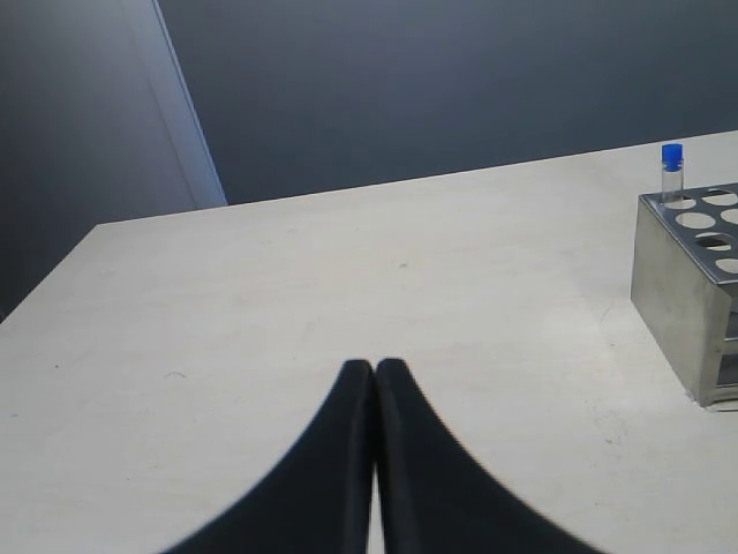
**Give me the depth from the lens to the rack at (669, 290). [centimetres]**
36.8

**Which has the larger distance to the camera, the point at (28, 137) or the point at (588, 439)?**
point at (28, 137)

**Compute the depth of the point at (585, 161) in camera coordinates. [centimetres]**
68.5

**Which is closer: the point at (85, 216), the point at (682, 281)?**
point at (682, 281)

